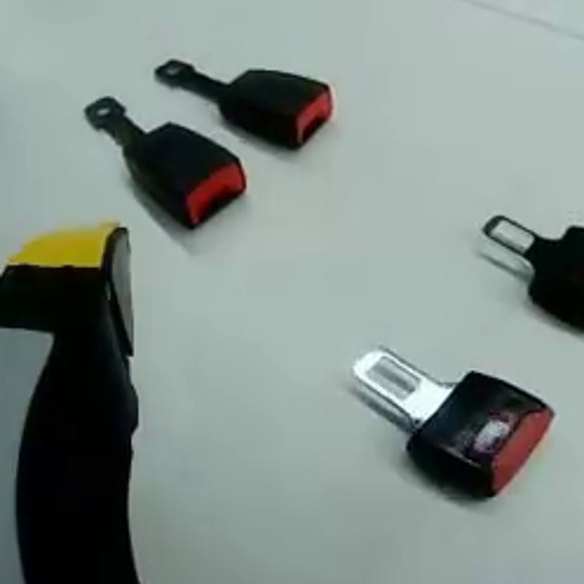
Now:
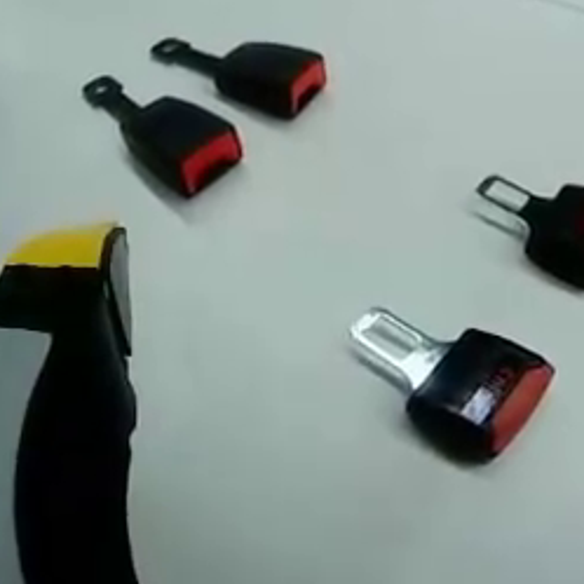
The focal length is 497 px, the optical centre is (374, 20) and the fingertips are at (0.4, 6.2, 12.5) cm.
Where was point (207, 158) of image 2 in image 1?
[211, 189]
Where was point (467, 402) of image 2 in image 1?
[468, 442]
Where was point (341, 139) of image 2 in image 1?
[347, 171]
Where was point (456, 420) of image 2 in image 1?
[455, 461]
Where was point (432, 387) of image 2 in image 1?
[434, 427]
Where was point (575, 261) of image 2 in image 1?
[579, 303]
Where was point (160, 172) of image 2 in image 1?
[163, 201]
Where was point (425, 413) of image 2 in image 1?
[426, 453]
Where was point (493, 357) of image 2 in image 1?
[494, 400]
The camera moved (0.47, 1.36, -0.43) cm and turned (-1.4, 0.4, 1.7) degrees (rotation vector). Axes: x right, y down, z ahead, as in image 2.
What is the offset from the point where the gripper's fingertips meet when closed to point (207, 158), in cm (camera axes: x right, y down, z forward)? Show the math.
Same point in image 1: (211, 189)
Lens distortion: too large to triangulate
Estimated depth: about 27.3 cm
Right of the camera: about -9.8 cm
Down from the camera: about 8.2 cm
From the fingertips = (right, down, depth) - fingertips = (-9.8, 8.2, 27.3) - (0.4, 6.2, 12.5) = (-10.2, 2.0, 14.8) cm
Would the fingertips close on that exact spot? no
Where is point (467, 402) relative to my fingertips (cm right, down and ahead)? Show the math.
Same point in image 1: (468, 442)
Lens distortion: too large to triangulate
Estimated depth: about 14.1 cm
Right of the camera: about 3.5 cm
Down from the camera: about 14.2 cm
From the fingertips = (right, down, depth) - fingertips = (3.5, 14.2, 14.1) - (0.4, 6.2, 12.5) = (3.1, 8.0, 1.6) cm
Would the fingertips close on that exact spot? no
